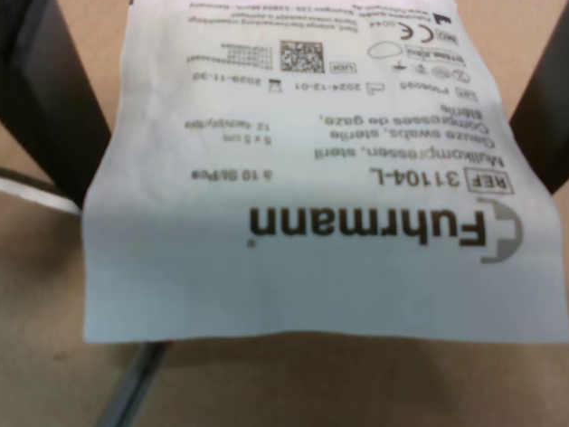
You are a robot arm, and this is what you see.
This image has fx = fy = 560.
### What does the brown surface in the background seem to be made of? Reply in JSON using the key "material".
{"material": "cardboard"}

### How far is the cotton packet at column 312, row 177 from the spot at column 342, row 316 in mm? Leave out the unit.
22

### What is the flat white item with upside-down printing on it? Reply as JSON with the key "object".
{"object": "packet of sterile gauze swabs"}

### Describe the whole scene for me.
A white Fuhrmann packet, with its printing upside down, fills most of the view between two dark gripper fingers. Behind it is a plain brown surface that looks like cardboard, with a gap or seam running across it. The image is somewhat blurry, especially in the small print.

